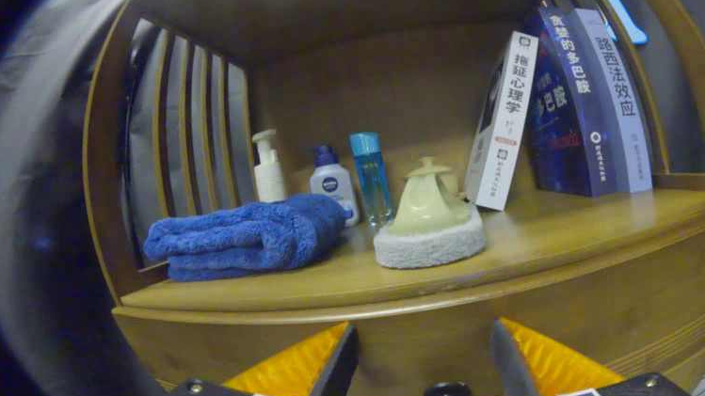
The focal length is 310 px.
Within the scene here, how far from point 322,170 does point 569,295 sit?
37.8cm

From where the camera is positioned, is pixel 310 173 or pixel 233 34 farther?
pixel 310 173

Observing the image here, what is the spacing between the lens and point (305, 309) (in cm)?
15.9

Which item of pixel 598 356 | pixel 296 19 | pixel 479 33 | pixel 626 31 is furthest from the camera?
pixel 479 33

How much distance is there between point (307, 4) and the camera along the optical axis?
1.161 feet

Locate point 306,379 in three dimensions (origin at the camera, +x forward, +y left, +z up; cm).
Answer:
(9.4, 2.1, -7.5)

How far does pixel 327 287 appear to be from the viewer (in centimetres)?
17.0

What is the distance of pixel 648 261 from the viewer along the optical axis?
10.3 cm

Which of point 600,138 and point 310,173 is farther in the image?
point 310,173

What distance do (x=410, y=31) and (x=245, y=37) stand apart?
285 mm

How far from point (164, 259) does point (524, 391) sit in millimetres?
297

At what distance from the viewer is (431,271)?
159 millimetres

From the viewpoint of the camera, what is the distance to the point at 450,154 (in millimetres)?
474

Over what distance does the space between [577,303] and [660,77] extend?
0.76 metres

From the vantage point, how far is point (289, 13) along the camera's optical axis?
14.59 inches

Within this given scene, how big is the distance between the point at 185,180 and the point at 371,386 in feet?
1.09

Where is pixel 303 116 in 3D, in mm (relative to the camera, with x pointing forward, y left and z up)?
(523, 91, 163)

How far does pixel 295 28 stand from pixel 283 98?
5.94 inches

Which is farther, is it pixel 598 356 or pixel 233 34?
pixel 233 34

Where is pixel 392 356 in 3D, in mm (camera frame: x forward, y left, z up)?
(135, -16, -91)

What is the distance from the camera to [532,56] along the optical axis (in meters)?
0.28

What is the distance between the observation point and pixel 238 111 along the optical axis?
502 mm

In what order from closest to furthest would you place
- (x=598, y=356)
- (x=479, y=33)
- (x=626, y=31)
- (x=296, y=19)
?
(x=598, y=356) < (x=626, y=31) < (x=296, y=19) < (x=479, y=33)
